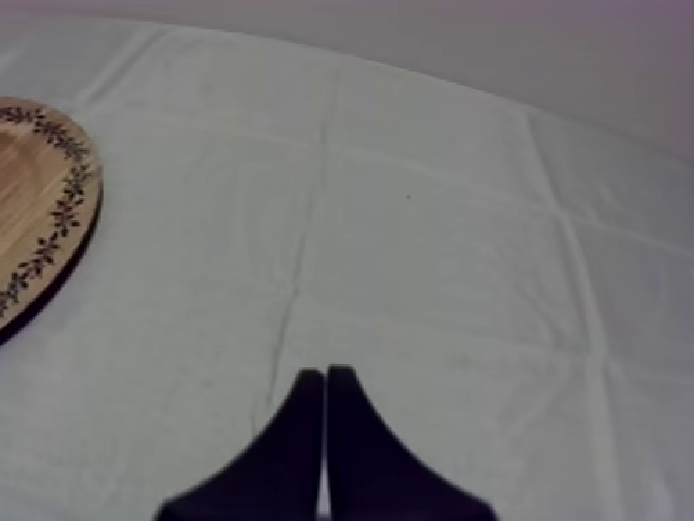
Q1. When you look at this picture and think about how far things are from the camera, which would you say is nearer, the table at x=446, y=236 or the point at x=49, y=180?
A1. The point at x=49, y=180 is closer to the camera.

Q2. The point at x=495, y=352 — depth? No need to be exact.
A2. Looks like 35 centimetres.

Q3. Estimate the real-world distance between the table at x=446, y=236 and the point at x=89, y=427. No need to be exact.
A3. About 29 centimetres.

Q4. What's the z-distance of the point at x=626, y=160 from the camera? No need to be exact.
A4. 59 centimetres.

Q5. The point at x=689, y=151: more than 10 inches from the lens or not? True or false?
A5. true

